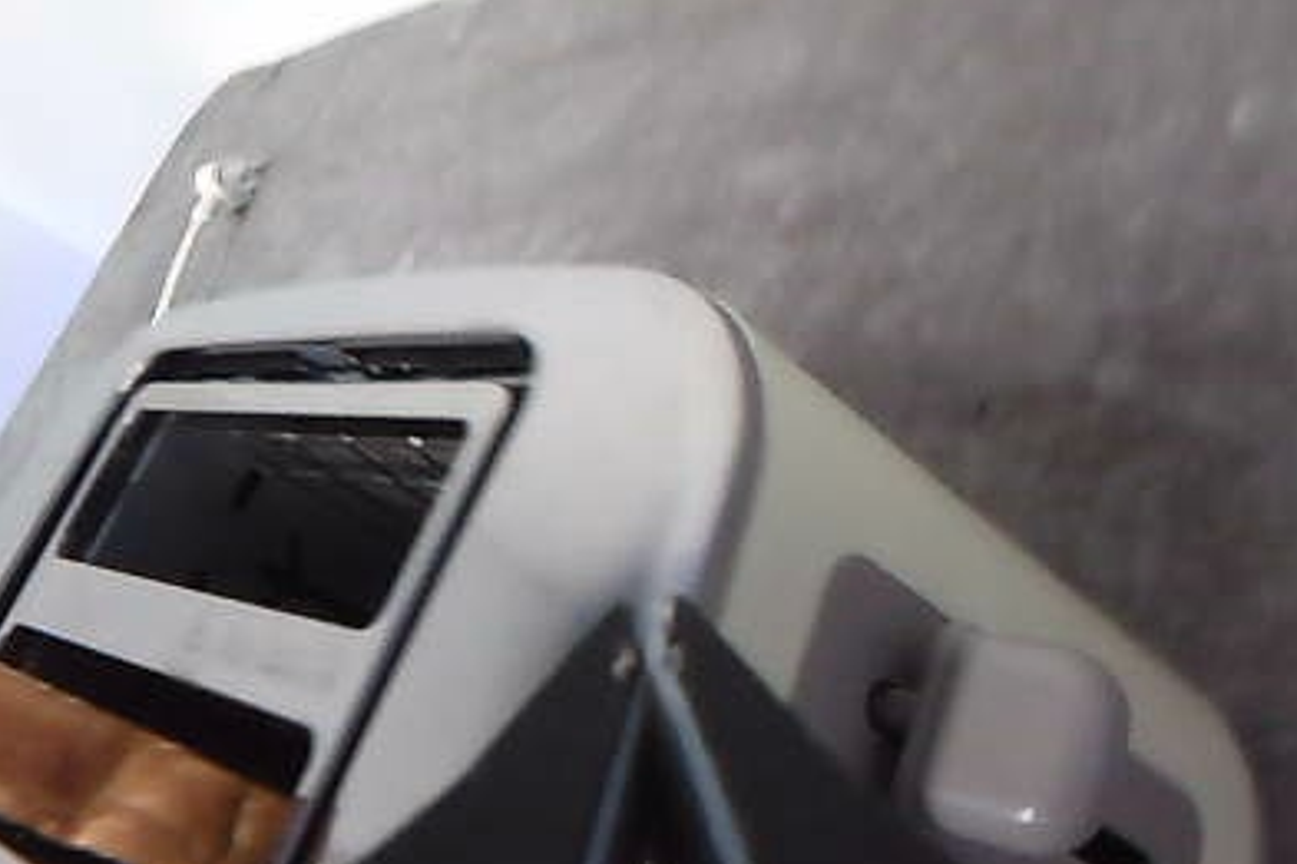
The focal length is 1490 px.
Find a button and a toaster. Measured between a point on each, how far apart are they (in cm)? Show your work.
Button: pixel (1014, 749), depth ≈ 20.0 cm
Toaster: pixel (656, 458), depth ≈ 20.8 cm
Gap in the image plane ≈ 6.1 cm
Depth gap = 20.8 − 20.0 = 0.8 cm
Distance = √(gap in the image plane² + depth gap²) = √(6.1² + 0.8²) = 6.2 cm
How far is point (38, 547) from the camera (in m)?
0.343
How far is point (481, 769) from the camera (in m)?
0.097
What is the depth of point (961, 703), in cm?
20.8
